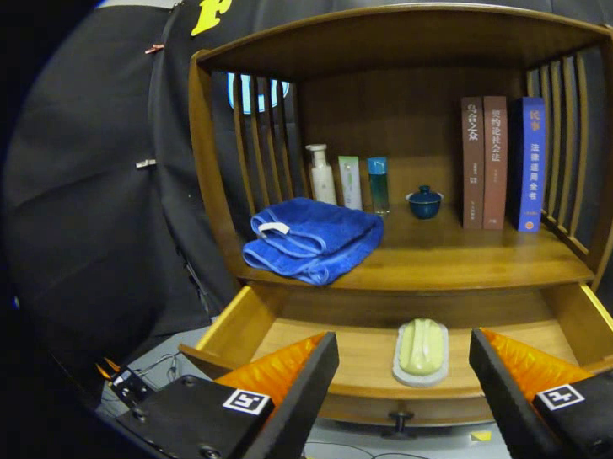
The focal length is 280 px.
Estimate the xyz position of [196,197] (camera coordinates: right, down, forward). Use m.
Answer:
(-0.552, -0.166, 1.278)

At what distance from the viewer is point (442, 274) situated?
0.33 meters

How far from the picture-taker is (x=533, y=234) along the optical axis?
13.92 inches

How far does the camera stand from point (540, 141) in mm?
292

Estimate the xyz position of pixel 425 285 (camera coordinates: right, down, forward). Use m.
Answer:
(0.144, 0.083, 0.316)

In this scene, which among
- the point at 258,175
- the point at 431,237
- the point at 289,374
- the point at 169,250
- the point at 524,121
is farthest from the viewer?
the point at 169,250

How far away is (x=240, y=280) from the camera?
0.43 meters

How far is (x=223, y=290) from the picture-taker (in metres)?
1.44

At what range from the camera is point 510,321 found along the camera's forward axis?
31.7 cm

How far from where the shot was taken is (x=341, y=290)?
35.8 centimetres

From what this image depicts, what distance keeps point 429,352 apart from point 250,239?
3.577 feet

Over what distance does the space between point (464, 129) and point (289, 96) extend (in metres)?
0.41

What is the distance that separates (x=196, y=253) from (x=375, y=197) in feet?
3.62

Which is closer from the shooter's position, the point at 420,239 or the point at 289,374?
the point at 289,374

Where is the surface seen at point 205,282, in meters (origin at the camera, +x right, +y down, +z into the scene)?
(-0.567, 0.316, 1.403)

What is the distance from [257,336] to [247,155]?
338 millimetres

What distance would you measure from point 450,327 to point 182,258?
4.353 ft

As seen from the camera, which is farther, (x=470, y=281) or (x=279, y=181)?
(x=279, y=181)

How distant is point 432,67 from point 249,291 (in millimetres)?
613

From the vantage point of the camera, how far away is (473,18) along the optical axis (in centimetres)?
18.3

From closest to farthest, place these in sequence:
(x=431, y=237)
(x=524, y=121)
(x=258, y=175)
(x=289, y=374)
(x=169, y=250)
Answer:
1. (x=289, y=374)
2. (x=524, y=121)
3. (x=431, y=237)
4. (x=258, y=175)
5. (x=169, y=250)

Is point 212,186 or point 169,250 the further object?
point 169,250

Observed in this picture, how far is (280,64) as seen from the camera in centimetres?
41.5
